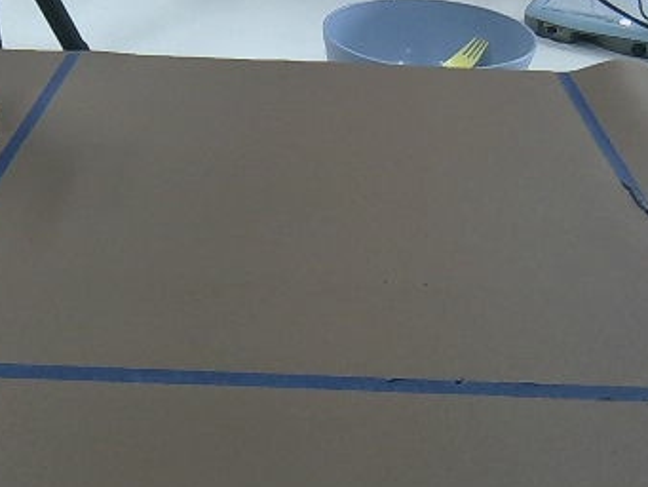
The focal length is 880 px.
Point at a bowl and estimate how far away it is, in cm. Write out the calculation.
Location: (392, 31)
Opposite edges: (323, 29), (532, 35)
Size in pixels = √((532 - 323)² + (35 - 29)²) = 209 px
Actual size ≈ 19.6 cm
Distance from the camera = focal length · actual size / size in pixels = 880 · 19.6 / 209 = 82.5 cm
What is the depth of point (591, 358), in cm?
42.2
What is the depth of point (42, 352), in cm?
41.2
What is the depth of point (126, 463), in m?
0.357
